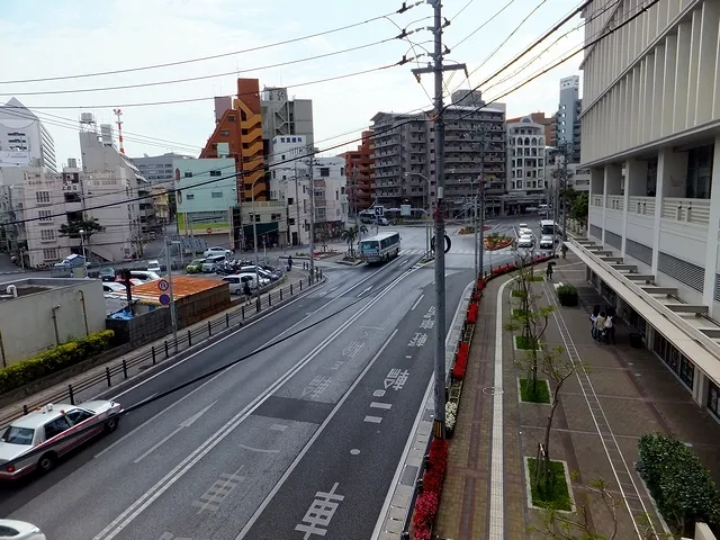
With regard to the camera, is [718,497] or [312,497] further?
[312,497]

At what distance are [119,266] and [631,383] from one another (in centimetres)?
5447

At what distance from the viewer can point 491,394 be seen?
1695 centimetres

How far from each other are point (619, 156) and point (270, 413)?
19.8 m

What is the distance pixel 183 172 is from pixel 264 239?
538 inches

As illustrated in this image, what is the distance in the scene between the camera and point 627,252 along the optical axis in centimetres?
2456

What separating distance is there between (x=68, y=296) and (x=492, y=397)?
18059mm

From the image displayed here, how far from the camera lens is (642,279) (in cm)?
2005

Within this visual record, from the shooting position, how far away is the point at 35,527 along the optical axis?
9.95 meters

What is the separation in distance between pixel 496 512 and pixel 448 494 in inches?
45.8

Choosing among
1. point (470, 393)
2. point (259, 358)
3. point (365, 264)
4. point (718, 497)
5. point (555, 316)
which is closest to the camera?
point (718, 497)

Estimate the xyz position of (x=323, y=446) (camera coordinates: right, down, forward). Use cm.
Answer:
(-102, 489, 1396)

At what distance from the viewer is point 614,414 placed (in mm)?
15062

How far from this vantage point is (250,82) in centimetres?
7631

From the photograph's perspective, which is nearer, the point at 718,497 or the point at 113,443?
the point at 718,497

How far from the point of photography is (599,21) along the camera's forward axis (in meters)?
27.8

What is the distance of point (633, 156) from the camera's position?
2344 cm

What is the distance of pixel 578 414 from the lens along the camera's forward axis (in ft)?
49.7

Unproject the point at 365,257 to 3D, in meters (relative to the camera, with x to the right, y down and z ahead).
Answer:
(0.49, -1.25, 48.72)

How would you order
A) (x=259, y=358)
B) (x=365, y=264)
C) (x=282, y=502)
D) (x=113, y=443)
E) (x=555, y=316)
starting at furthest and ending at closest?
(x=365, y=264), (x=555, y=316), (x=259, y=358), (x=113, y=443), (x=282, y=502)

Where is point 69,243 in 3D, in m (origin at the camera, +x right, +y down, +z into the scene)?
(-34.23, -3.11, 59.19)

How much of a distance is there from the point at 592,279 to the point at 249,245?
46097 mm
